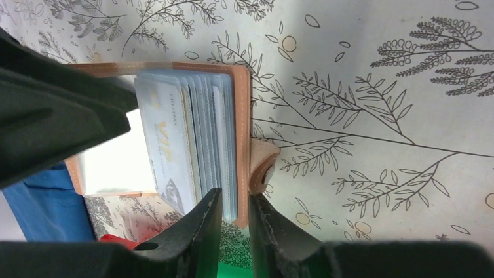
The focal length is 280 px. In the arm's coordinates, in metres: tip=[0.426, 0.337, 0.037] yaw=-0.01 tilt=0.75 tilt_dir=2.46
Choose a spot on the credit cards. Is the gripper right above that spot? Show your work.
Credit cards: pixel (199, 129)
Where the gripper would land: (257, 176)
Error right in the image: about -0.035 m
Error up in the image: about 0.024 m
Image right, in the arm's axes = (cos(yaw), sin(yaw)) = (cos(-0.01), sin(-0.01)) = (1.000, -0.010)
Image up, in the arm's axes = (-sin(yaw), cos(yaw)) = (0.010, 1.000)
Move = error right * image right + error up * image up = -0.035 * (1.000, -0.010) + 0.024 * (0.010, 1.000) = (-0.035, 0.024) m
New position = tip + move = (0.426, 0.337) + (-0.035, 0.024) = (0.391, 0.361) m
Length of the move = sqrt((-0.035)^2 + 0.024^2) = 0.042 m
Lined up (within 0.02 m)? 0.042 >= 0.02, so no
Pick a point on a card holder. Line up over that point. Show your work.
Card holder: pixel (241, 97)
Where the gripper would land: (257, 176)
Error right in the image: about -0.013 m
Error up in the image: about 0.044 m
Image right, in the arm's axes = (cos(yaw), sin(yaw)) = (cos(-0.01), sin(-0.01)) = (1.000, -0.010)
Image up, in the arm's axes = (-sin(yaw), cos(yaw)) = (0.010, 1.000)
Move = error right * image right + error up * image up = -0.013 * (1.000, -0.010) + 0.044 * (0.010, 1.000) = (-0.013, 0.044) m
New position = tip + move = (0.426, 0.337) + (-0.013, 0.044) = (0.413, 0.381) m
Length of the move = sqrt((-0.013)^2 + 0.044^2) = 0.046 m
Lined up already (within 0.02 m)? 0.046 >= 0.02, so no
